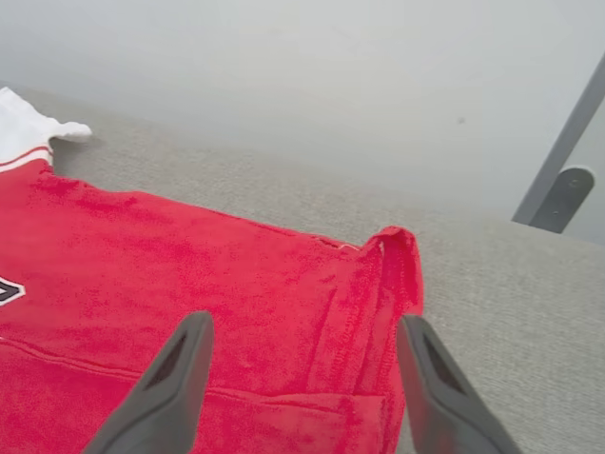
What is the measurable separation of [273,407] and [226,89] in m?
0.41

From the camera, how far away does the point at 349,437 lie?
20.5 cm

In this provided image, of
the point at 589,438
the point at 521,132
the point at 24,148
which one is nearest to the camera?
the point at 589,438

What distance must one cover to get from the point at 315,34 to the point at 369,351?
0.35 meters

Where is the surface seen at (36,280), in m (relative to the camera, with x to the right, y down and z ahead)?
(-0.147, 0.030, 0.257)

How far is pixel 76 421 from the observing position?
7.91 inches

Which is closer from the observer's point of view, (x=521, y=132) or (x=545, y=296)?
(x=545, y=296)

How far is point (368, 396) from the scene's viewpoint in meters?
0.22

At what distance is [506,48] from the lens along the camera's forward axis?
1.489 ft

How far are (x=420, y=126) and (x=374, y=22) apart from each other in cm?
12.0

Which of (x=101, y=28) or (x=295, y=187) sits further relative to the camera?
(x=101, y=28)

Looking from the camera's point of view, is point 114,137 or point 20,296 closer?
point 20,296

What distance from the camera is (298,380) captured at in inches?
9.02

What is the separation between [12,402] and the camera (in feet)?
0.66

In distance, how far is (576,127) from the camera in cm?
48.8

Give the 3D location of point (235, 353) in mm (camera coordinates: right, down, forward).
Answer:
(-34, 65, 235)

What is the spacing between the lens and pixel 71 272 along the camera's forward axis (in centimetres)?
26.3

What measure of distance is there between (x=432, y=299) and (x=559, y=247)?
0.11m

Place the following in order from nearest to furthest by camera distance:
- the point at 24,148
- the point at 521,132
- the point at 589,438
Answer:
1. the point at 589,438
2. the point at 24,148
3. the point at 521,132

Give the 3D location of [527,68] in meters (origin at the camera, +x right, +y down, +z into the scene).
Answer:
(0.218, -0.153, 0.461)

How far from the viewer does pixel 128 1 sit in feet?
1.62

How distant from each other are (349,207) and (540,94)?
0.931ft

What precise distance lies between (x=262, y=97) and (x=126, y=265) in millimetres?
319
